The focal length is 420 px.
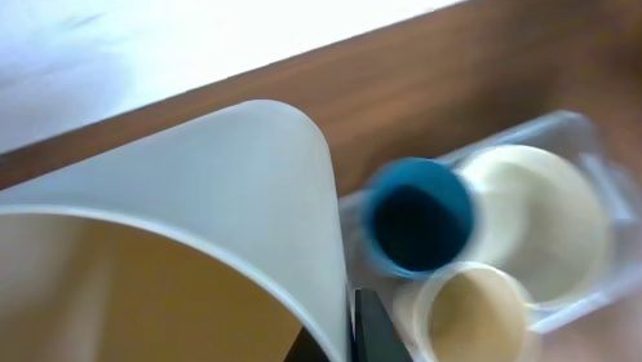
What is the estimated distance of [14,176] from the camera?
0.579m

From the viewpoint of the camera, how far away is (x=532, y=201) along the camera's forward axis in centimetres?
47.7

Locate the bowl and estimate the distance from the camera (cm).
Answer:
(539, 220), 47.4 cm

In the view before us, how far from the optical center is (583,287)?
0.391 metres

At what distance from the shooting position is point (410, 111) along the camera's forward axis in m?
0.565

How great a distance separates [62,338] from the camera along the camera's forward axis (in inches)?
4.45

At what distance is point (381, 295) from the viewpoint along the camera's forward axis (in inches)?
19.34

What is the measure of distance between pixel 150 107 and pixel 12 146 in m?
0.182

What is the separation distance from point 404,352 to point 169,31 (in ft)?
1.648

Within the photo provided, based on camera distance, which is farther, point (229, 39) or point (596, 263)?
point (229, 39)

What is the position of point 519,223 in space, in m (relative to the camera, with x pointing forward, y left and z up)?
(0.479, -0.235, -0.050)

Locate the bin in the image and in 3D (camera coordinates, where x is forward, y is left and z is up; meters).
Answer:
(585, 135), at (0.438, -0.292, 0.050)

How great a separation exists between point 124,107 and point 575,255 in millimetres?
590

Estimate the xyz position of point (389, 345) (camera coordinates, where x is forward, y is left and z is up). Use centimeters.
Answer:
(6.8, -1.1, -2.6)

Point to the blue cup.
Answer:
[419,216]

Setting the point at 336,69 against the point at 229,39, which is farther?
the point at 336,69

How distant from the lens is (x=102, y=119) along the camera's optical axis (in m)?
0.595

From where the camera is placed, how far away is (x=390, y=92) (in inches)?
22.68

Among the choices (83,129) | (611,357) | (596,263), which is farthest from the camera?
(83,129)

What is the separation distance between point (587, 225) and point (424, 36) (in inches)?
13.37
